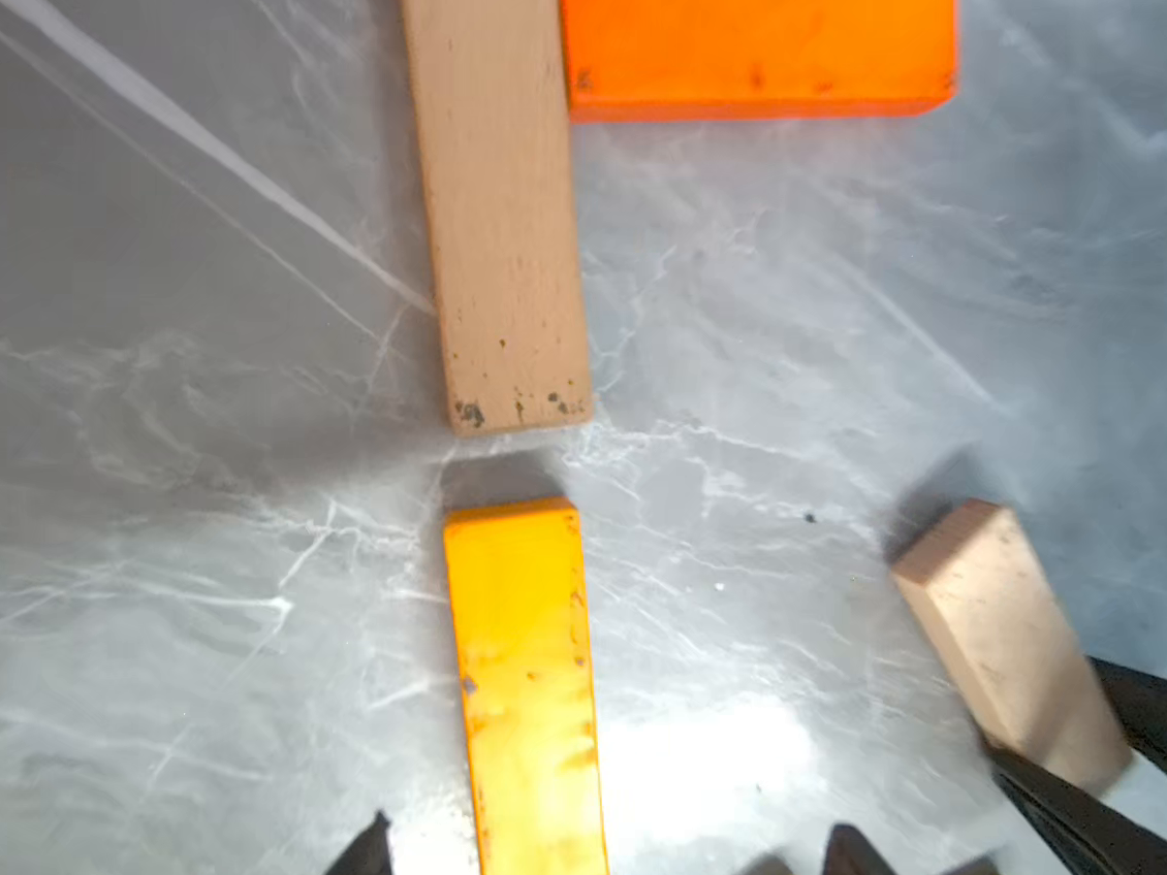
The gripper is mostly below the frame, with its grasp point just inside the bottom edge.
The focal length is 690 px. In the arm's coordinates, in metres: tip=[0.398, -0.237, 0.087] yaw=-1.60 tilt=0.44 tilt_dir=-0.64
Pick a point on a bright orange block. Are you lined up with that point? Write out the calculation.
Bright orange block: at (756, 27)
Going straight down, the gripper lands at: (546, 696)
Gap right in the image ≈ 0.045 m
Gap up in the image ≈ 0.129 m
Image right, in the arm's axes = (cos(yaw), sin(yaw)) = (cos(-1.60), sin(-1.60)) = (-0.029, -1.000)
Image up, in the arm's axes = (-sin(yaw), cos(yaw)) = (1.000, -0.029)
Move = gap right · image right + gap up · image up = 0.045 · (-0.029, -1.000) + 0.129 · (1.000, -0.029) = (0.128, -0.049) m
Goal = tip + move = (0.398, -0.237) + (0.128, -0.049) = (0.526, -0.286) m
Length of the move = √(0.128² + (-0.049)²) = 0.137 m
Lined up (within 0.02 m)? 0.137 ≥ 0.02, so no
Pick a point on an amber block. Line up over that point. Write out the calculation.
Amber block: at (524, 713)
Going straight down, the gripper lands at: (546, 696)
Gap right in the image ≈ -0.005 m
Gap up in the image ≈ -0.003 m
Image right, in the arm's axes = (cos(yaw), sin(yaw)) = (cos(-1.60), sin(-1.60)) = (-0.029, -1.000)
Image up, in the arm's axes = (-sin(yaw), cos(yaw)) = (1.000, -0.029)
Move = gap right · image right + gap up · image up = -0.005 · (-0.029, -1.000) + (-0.003) · (1.000, -0.029) = (-0.003, 0.005) m
Goal = tip + move = (0.398, -0.237) + (-0.003, 0.005) = (0.395, -0.232) m
Length of the move = √((-0.003)² + 0.005²) = 0.006 m
Lined up before moving (within 0.02 m)? 0.006 < 0.02, so yes
